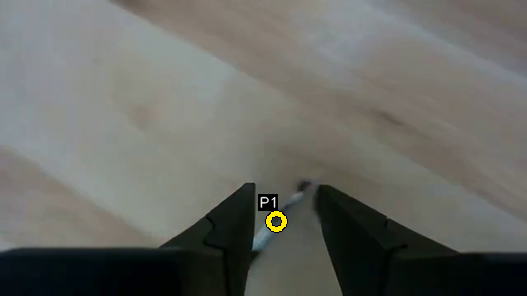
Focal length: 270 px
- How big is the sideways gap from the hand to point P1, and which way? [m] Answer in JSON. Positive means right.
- {"right_m": -0.005}
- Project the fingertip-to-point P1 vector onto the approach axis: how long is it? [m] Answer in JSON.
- {"answer_m": 0.005}
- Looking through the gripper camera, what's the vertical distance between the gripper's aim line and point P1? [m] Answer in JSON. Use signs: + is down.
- {"down_m": 0.017}
